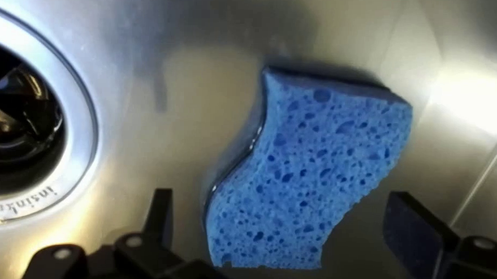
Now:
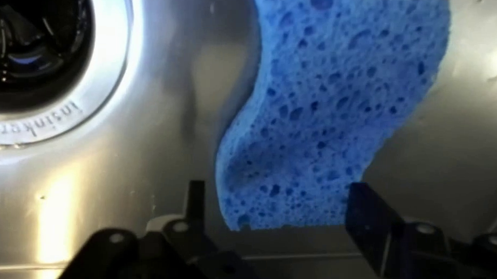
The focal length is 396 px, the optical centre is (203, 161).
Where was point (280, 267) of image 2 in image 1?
out of view
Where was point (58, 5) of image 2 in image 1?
[37, 105]
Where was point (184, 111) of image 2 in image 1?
[144, 192]
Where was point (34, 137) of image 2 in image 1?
[15, 214]
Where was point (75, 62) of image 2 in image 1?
[51, 151]
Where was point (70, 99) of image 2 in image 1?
[47, 184]
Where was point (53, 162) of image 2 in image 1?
[31, 234]
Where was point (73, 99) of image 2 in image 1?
[49, 184]
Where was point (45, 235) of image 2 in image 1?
out of view
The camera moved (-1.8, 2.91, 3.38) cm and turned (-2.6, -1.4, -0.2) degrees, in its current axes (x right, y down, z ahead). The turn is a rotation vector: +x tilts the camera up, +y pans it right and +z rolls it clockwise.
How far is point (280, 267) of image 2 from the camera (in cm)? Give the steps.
Match in image 1: out of view, so can't triangulate
Depth ≈ 24.2 cm
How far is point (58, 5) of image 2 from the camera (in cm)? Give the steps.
Match in image 1: (37, 105)
Lens distortion: small
Corrected for the turn = (37, 105) rotated by (2.6, 1.4, 0.2) degrees = (47, 87)
Disparity in y = 87 − 5 = 82 px
Pixels from centre = 87 − 161 = -74 px
Depth = (focal length × move down − pixels from centre × move ahead) ÷ disparity = (396 × 2.91 − (-74) × 3.38) ÷ 82 = (1152.36 − (-250.12)) ÷ 82 = 1402.48 ÷ 82 = 17.1 cm
